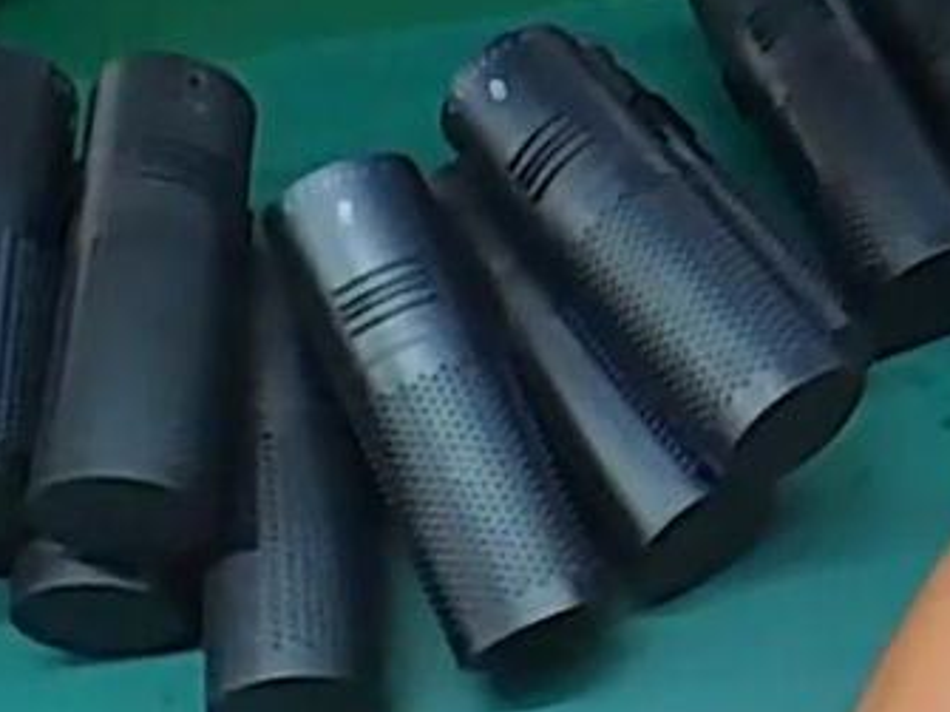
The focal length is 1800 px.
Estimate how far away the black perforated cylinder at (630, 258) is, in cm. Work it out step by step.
Edge pixels: (482, 50), (826, 446)
Physical size ~ 16.6 cm
Size in pixels = sqrt((826 - 482)**2 + (446 - 50)**2) = 525 px
Depth = focal length * physical size / size in pixels = 1800 * 16.6 / 525 = 56.9 cm
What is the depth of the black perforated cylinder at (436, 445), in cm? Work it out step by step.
Edge pixels: (329, 163), (546, 656)
Physical size ~ 17.4 cm
Size in pixels = sqrt((546 - 329)**2 + (656 - 163)**2) = 539 px
Depth = focal length * physical size / size in pixels = 1800 * 17.4 / 539 = 58.1 cm
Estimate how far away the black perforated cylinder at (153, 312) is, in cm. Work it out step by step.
Edge pixels: (189, 60), (115, 568)
Physical size ~ 16.3 cm
Size in pixels = sqrt((189 - 115)**2 + (568 - 60)**2) = 513 px
Depth = focal length * physical size / size in pixels = 1800 * 16.3 / 513 = 57.2 cm
